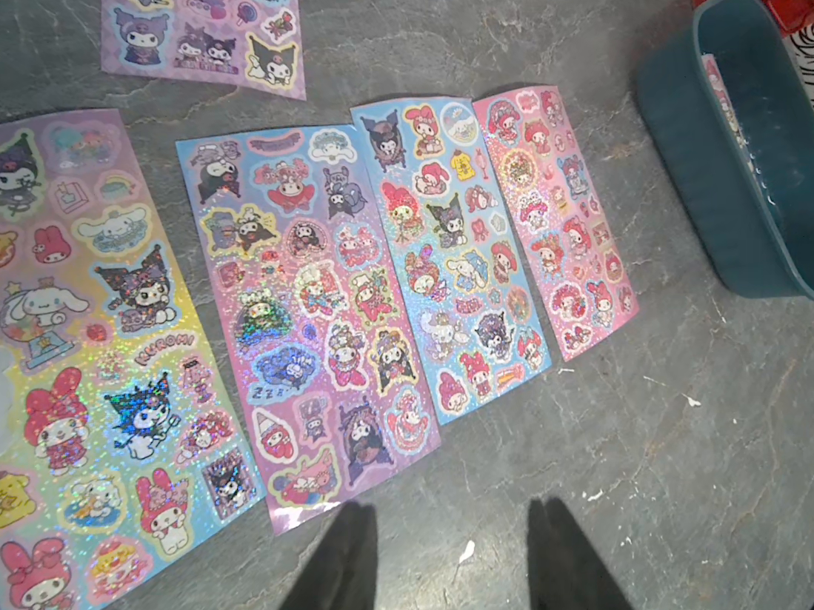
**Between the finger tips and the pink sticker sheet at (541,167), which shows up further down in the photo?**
In the photo, the finger tips appear further down.

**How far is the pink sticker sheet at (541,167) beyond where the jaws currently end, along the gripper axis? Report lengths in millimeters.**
In the pointing direction, the distance still to close between the jaws and the pink sticker sheet at (541,167) is 259 millimeters.

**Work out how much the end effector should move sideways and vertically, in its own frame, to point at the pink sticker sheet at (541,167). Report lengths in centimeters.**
To line the gripper up with the pink sticker sheet at (541,167) in its own frame, it should move 6.2 centimeters to the right and 2.4 centimeters down.

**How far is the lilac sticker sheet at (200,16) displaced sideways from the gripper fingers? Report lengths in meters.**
With respect to the gripper tips, the lateral displacement of the lilac sticker sheet at (200,16) is 0.121 meters to the left.

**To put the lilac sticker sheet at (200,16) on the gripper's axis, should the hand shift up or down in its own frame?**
To aim directly at the lilac sticker sheet at (200,16), the end effector must shift, in its own frame, up.

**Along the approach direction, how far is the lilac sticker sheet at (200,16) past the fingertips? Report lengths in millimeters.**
The approach-axis offset between the TCP and the lilac sticker sheet at (200,16) is 198 millimeters.

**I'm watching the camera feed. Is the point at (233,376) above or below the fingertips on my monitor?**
The point at (233,376) appears above the fingertips in the picture.

